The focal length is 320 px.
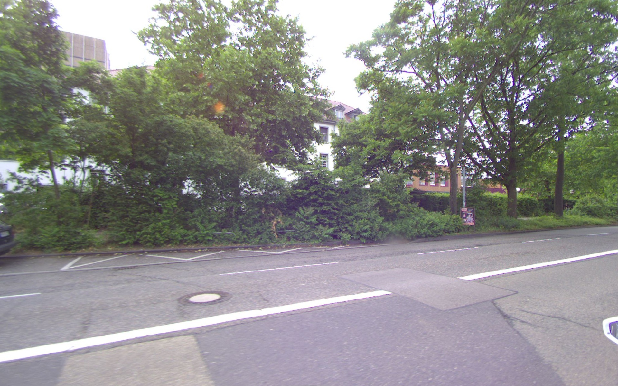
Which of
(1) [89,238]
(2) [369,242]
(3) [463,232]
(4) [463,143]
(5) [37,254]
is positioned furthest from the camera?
(4) [463,143]

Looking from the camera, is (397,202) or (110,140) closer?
(110,140)

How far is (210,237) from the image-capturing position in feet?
37.0

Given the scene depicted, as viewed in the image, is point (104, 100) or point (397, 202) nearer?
point (104, 100)

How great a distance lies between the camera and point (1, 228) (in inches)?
319

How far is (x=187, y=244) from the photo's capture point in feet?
36.1

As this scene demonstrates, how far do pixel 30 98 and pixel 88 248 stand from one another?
448 centimetres

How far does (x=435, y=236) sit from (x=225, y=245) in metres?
9.34

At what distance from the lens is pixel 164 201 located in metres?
10.9

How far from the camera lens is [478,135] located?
22114 millimetres

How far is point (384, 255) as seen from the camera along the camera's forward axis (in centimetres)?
885

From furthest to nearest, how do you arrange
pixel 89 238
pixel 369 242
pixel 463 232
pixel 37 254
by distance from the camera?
pixel 463 232 > pixel 369 242 > pixel 89 238 > pixel 37 254

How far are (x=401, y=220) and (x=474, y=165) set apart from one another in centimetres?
1002

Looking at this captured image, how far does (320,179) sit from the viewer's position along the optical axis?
1320 centimetres

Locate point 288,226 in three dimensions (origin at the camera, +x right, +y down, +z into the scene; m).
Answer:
(-0.96, 1.27, 13.22)

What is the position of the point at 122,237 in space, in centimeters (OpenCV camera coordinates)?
(-623, 134, 1048)

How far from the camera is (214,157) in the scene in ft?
36.1

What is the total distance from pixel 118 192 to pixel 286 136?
10.3m

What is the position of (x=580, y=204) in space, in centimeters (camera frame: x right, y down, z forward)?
(2196, 70, 2583)

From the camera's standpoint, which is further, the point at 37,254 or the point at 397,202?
the point at 397,202

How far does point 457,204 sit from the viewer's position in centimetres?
1839

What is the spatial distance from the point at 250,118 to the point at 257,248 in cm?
714

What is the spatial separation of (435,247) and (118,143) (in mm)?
11321
